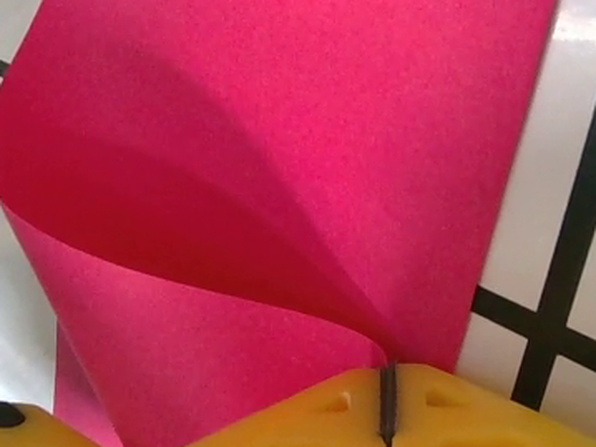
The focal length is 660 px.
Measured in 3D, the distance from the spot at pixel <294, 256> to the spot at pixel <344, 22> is 37 mm.
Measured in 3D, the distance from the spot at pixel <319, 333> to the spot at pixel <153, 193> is 42 mm.
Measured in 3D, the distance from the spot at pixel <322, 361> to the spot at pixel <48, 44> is 85 mm.
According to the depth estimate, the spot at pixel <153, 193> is 123 mm from the camera.
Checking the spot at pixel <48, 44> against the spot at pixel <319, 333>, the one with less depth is the spot at pixel <319, 333>.
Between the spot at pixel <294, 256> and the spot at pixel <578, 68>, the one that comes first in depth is the spot at pixel <578, 68>.
